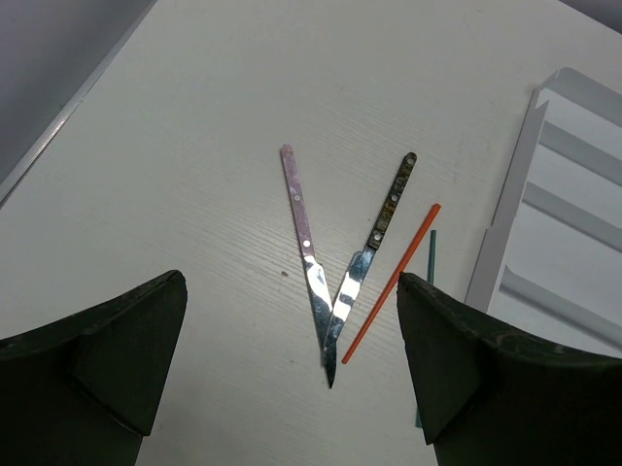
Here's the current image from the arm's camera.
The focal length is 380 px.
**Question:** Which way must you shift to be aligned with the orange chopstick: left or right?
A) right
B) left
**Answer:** A

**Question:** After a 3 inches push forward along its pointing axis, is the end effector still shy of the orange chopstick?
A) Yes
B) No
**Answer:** A

